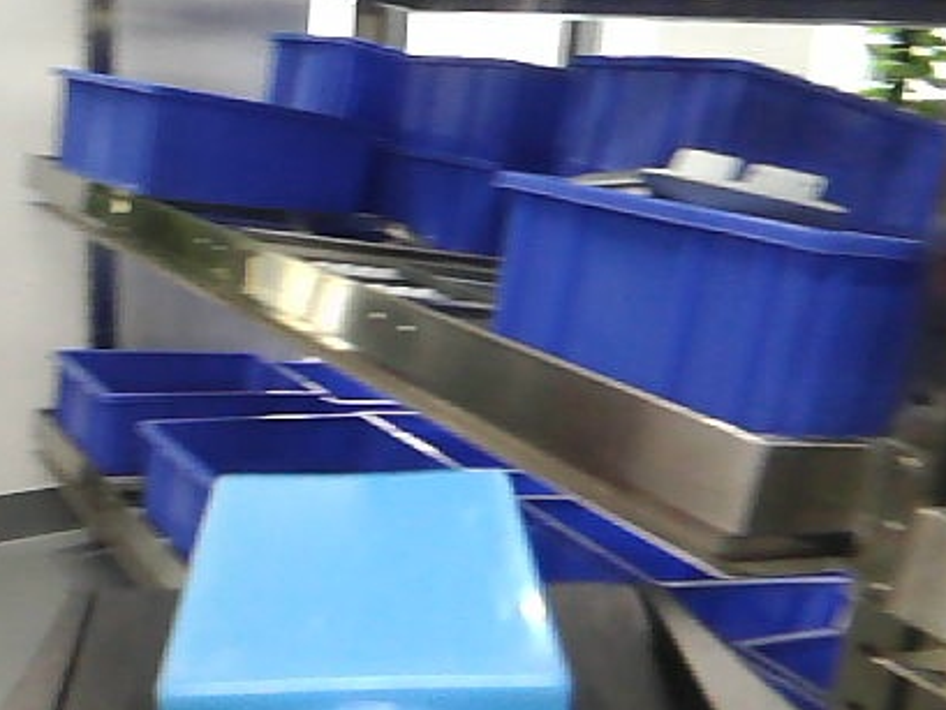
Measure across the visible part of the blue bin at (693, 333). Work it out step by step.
True size ≈ 15.7 cm
Edge pixels: (682, 404), (715, 210)
Size in the image = √((715 − 682)² + (404 − 210)²) = 197 px
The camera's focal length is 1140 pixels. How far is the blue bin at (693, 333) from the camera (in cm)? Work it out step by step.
Depth = focal length × true size ÷ size in the image = 1140 × 15.7 ÷ 197 = 90.9 cm
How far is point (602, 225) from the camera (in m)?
0.916
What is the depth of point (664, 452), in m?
0.881
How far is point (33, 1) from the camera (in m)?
2.248
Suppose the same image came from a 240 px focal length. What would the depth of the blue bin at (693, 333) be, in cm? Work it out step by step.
Depth = focal length × true size ÷ size in the image = 240 × 15.7 ÷ 197 = 19.1 cm
